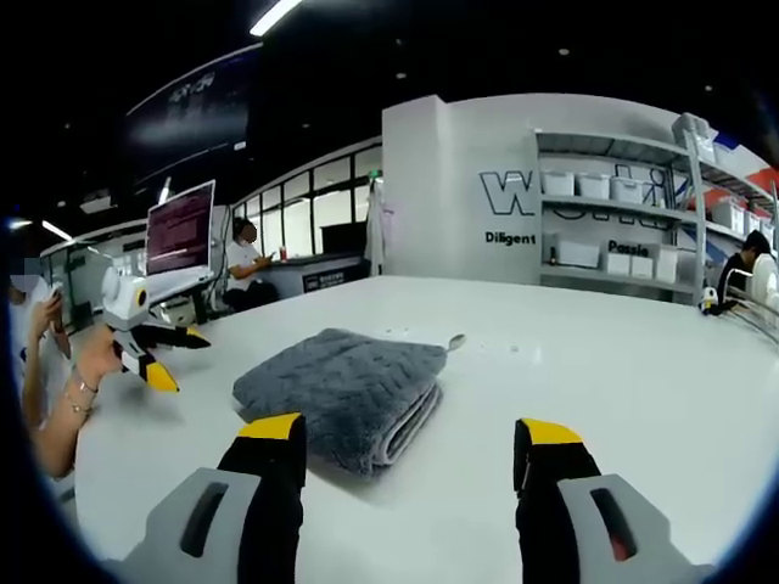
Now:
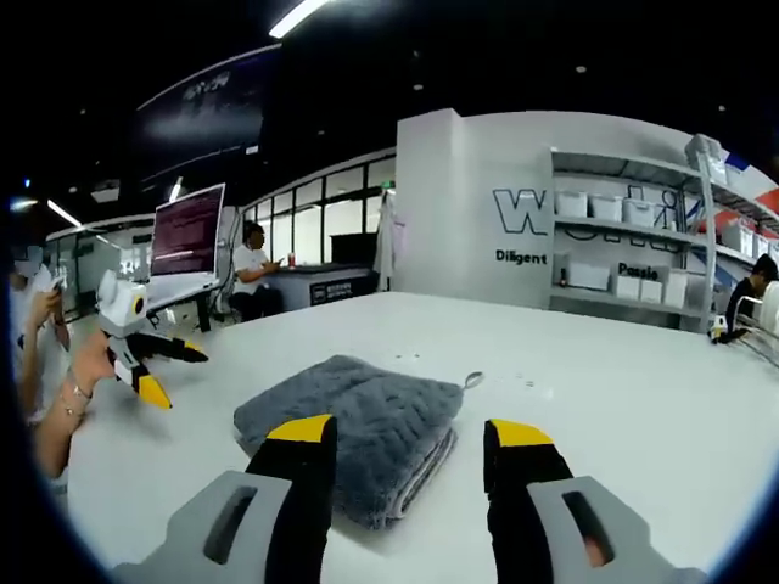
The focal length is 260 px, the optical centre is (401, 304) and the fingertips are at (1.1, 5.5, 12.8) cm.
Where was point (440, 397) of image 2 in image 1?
[424, 356]
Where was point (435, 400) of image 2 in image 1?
[419, 359]
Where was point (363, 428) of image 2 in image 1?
[351, 383]
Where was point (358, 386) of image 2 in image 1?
[347, 351]
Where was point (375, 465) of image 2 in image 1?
[364, 414]
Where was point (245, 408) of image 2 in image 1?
[244, 378]
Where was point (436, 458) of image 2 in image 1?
[421, 409]
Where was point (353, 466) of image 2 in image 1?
[343, 415]
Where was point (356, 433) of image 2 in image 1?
[344, 388]
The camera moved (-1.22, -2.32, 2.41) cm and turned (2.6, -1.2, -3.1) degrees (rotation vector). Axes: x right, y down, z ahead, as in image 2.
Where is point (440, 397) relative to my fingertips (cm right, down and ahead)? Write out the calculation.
Match in image 1: (424, 356)
Lens distortion: too large to triangulate
Estimated depth: about 24.8 cm
Right of the camera: about 4.0 cm
Down from the camera: about 9.4 cm
From the fingertips = (right, down, depth) - fingertips = (4.0, 9.4, 24.8) - (1.1, 5.5, 12.8) = (2.9, 3.9, 12.0) cm
Between the fingers? no
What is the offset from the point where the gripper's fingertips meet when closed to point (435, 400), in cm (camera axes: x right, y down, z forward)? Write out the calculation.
Match in image 1: (419, 359)
Lens distortion: too large to triangulate
Estimated depth: about 24.0 cm
Right of the camera: about 3.3 cm
Down from the camera: about 9.4 cm
From the fingertips = (right, down, depth) - fingertips = (3.3, 9.4, 24.0) - (1.1, 5.5, 12.8) = (2.2, 3.9, 11.2) cm
Between the fingers? no
